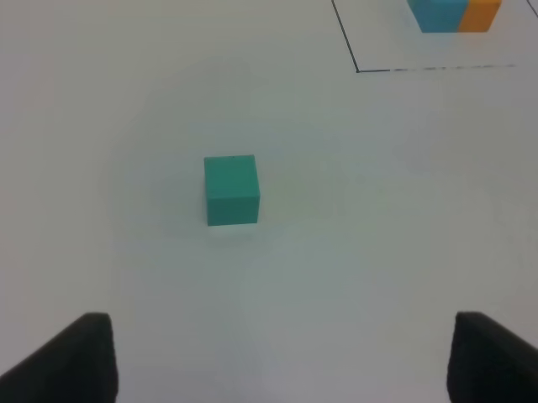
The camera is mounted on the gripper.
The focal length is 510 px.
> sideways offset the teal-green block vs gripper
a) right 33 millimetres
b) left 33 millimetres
b)
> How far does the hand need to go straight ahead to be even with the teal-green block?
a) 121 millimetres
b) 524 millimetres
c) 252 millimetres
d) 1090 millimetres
c)
